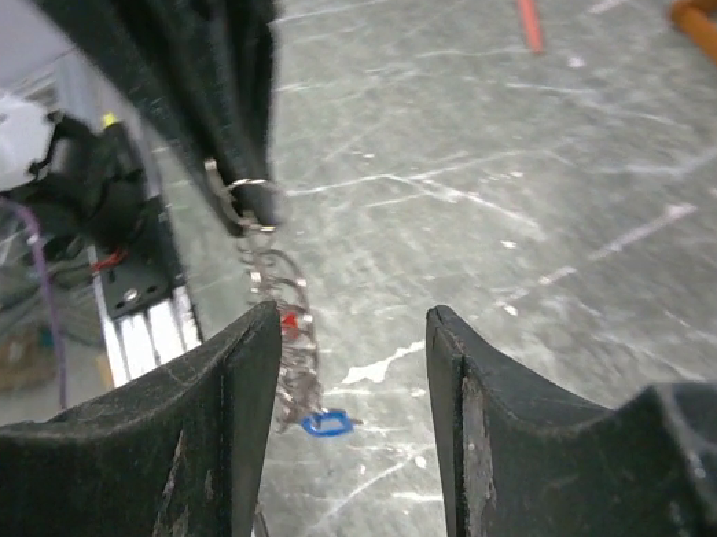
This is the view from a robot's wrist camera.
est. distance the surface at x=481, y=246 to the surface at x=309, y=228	163 millimeters
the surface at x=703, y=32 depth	463 millimeters
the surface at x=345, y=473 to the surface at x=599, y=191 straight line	320 millimeters
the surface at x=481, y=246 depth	473 millimeters
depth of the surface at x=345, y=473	435 millimeters
